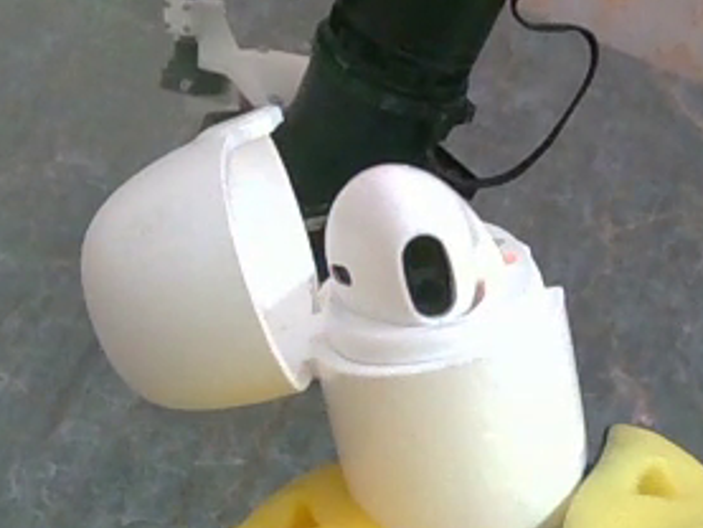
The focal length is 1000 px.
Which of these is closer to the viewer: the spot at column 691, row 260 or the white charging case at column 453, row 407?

white charging case at column 453, row 407

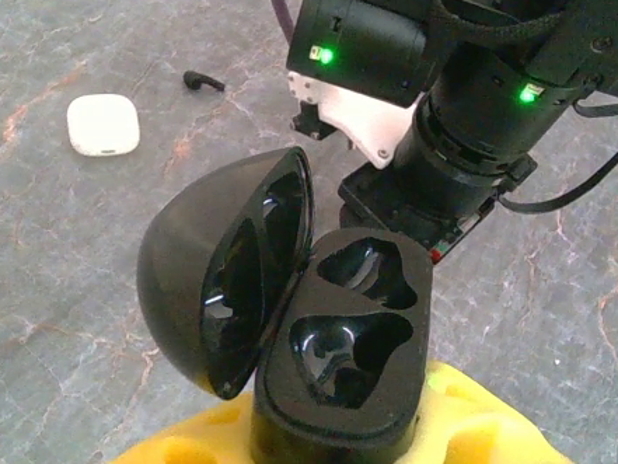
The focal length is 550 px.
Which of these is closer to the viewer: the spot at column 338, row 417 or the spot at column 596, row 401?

spot at column 338, row 417

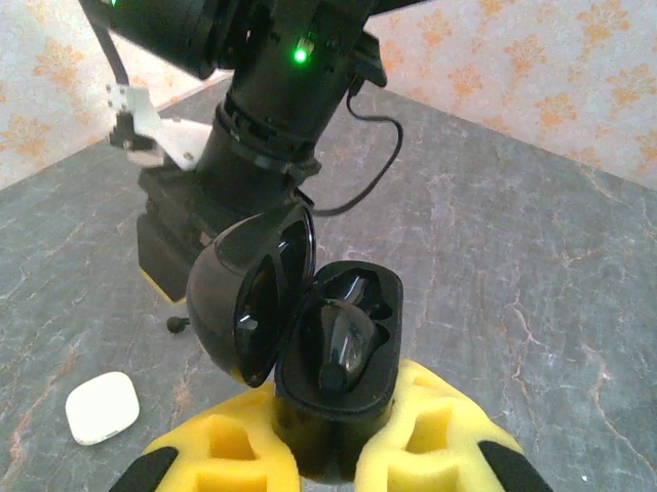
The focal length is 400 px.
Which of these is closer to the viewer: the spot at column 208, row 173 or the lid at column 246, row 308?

lid at column 246, row 308

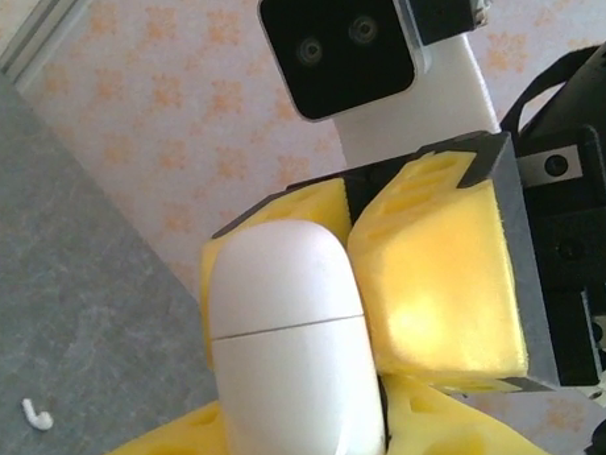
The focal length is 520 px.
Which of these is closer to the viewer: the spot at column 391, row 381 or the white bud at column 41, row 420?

spot at column 391, row 381

